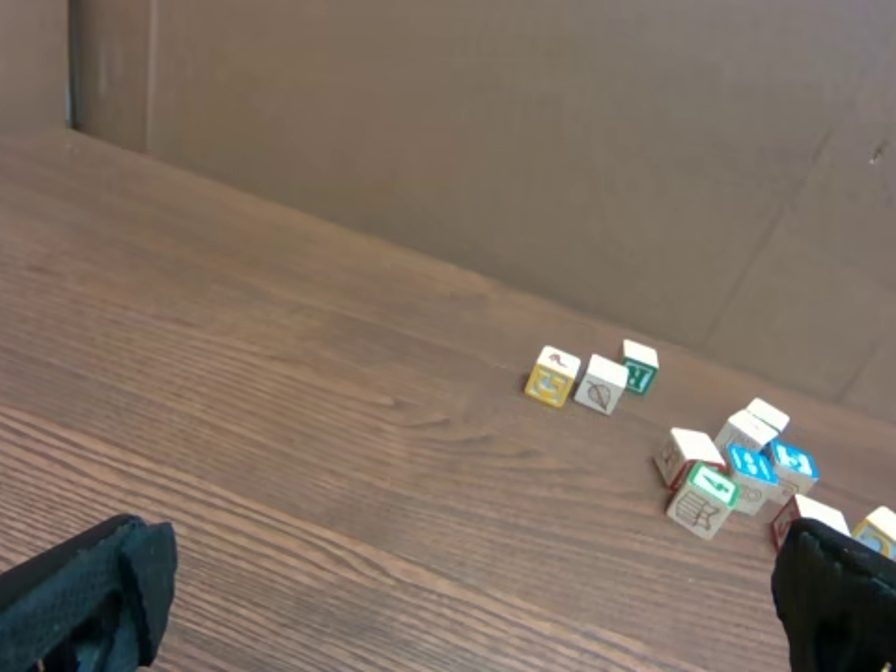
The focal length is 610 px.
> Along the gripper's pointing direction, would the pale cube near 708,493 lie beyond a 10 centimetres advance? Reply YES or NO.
YES
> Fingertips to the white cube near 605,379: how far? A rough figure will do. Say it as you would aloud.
thirty-eight centimetres
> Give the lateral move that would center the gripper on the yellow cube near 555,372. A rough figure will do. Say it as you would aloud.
right: eight centimetres
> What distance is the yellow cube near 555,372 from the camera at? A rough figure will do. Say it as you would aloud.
forty-five centimetres
